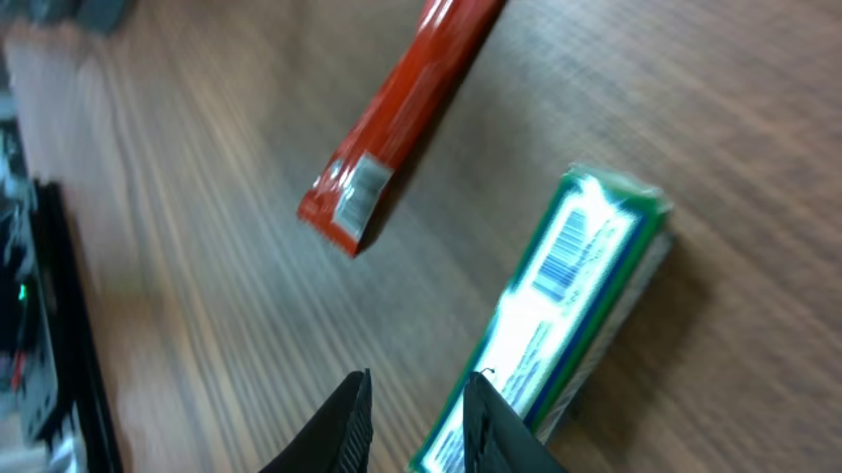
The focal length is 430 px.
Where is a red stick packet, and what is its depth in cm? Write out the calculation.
Location: (340, 201)
Endpoints: (374, 97), (425, 127)
Apparent size = √((425 - 374)² + (127 - 97)²) = 59 px
True size ≈ 2.5 cm
Distance from the camera = focal length × true size / apparent size = 430 × 2.5 / 59 = 18.2 cm
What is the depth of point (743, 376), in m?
0.108
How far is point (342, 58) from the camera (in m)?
0.207
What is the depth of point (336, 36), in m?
0.212
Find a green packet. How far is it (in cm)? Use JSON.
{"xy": [597, 250], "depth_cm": 9.5}
